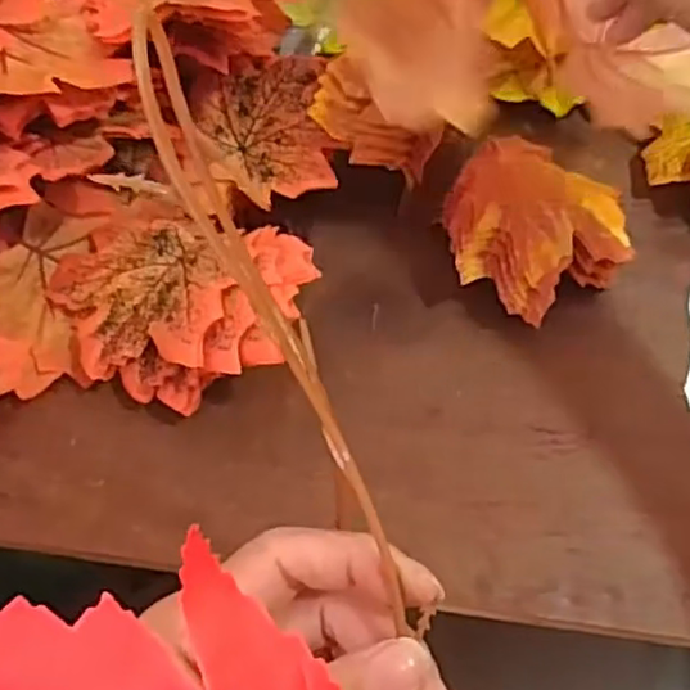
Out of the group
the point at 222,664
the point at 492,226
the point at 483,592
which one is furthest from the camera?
the point at 492,226

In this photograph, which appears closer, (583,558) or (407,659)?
(407,659)

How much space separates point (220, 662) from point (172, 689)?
0.038ft

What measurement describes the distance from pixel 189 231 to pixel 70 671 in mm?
236

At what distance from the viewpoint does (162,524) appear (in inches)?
13.72

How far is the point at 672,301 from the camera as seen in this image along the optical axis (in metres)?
0.399

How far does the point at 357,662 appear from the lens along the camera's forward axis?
8.38 inches

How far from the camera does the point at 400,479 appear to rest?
35.2 cm

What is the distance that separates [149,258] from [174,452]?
86 millimetres

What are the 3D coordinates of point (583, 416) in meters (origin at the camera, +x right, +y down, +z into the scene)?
(0.103, 0.031, 0.369)

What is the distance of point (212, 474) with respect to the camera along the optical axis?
14.06 inches

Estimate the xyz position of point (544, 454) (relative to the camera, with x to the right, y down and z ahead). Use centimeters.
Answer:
(8.4, 4.6, 36.0)

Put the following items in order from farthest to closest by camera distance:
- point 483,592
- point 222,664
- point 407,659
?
point 483,592
point 407,659
point 222,664

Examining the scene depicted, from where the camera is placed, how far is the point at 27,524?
0.340 meters

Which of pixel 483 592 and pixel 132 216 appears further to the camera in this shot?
pixel 132 216

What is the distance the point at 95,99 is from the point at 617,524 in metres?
0.271

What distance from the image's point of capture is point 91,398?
36.4cm

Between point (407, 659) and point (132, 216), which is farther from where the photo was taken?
point (132, 216)

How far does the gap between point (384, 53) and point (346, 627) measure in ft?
0.687

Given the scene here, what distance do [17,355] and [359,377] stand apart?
0.147m

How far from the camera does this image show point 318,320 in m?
0.386

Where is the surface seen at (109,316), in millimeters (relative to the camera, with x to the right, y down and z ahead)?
(-99, -12, 359)

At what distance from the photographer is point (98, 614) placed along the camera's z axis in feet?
0.596
